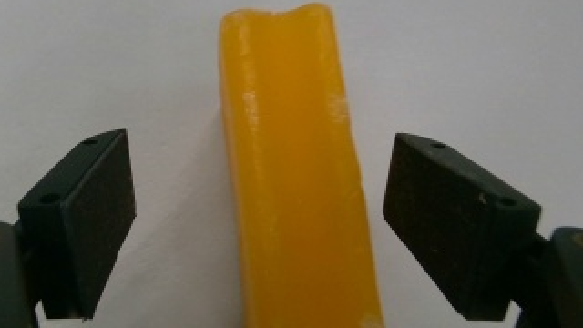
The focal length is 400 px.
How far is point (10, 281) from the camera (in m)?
0.062
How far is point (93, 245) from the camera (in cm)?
8.4
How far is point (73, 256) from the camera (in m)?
0.075
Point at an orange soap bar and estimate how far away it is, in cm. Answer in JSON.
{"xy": [314, 321], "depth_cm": 9.0}
